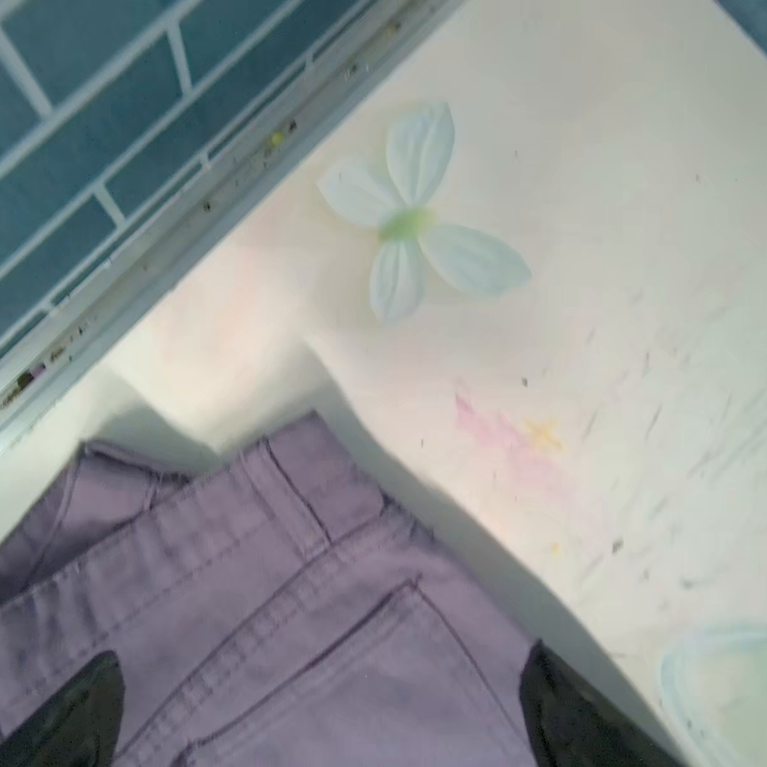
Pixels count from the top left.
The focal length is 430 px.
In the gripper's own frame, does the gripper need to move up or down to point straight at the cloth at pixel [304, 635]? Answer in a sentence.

In the tool frame, pointing straight at the cloth at pixel [304, 635] requires the gripper to move down.

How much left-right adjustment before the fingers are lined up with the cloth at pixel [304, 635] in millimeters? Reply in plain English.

Roughly 6 millimetres to the left for the cloth at pixel [304, 635].

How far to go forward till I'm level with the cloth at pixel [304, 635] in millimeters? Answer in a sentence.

I'd say 80 millimetres.

